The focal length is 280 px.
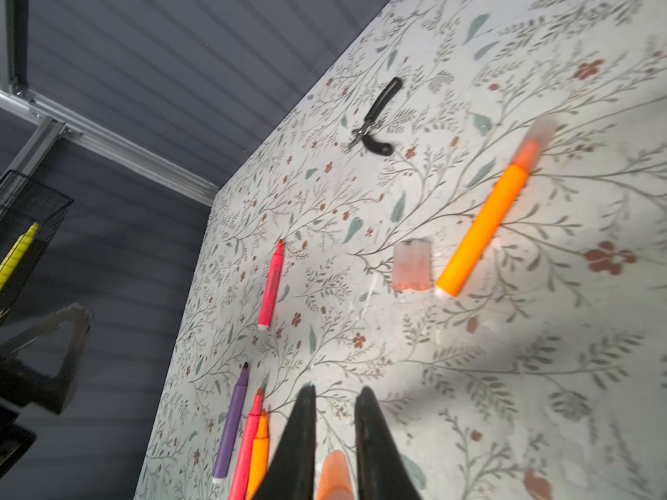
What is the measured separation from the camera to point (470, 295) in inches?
7.68

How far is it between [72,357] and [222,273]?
1.177 feet

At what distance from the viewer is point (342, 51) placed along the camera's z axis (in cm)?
53.2

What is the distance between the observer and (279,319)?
36.5 centimetres

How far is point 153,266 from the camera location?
0.713m

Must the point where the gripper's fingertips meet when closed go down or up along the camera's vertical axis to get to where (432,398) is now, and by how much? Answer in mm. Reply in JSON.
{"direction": "down", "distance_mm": 46}

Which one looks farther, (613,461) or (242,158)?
(242,158)

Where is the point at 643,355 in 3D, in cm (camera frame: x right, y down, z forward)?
(14.3, 4.6, 12.7)

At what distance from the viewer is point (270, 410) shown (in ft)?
1.039

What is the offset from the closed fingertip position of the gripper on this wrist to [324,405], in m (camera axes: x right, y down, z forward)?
(-0.008, 0.086, 0.166)

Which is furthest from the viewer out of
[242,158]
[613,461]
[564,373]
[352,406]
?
[242,158]

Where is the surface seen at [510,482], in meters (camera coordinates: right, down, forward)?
(0.094, 0.115, 0.148)

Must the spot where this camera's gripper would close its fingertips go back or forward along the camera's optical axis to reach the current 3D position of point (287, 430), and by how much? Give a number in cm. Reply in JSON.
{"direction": "back", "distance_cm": 2.3}

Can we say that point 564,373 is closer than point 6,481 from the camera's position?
Yes

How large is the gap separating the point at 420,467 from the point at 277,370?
193 mm

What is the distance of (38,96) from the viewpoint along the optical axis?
2.069 ft

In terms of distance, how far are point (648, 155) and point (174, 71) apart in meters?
0.727

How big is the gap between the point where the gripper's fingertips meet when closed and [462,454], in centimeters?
12.5

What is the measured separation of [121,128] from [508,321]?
89.3 centimetres

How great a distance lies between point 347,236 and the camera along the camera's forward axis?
317mm

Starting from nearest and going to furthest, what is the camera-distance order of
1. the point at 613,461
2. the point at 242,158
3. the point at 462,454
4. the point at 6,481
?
1. the point at 613,461
2. the point at 462,454
3. the point at 6,481
4. the point at 242,158

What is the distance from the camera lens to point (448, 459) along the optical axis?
17.3cm

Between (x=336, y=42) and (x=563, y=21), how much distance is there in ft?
1.353

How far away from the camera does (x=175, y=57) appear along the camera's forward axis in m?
0.555

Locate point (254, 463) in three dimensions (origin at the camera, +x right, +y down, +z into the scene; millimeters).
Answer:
(-80, 202, 289)

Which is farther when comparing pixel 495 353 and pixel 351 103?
pixel 351 103

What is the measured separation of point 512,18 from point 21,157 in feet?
2.880
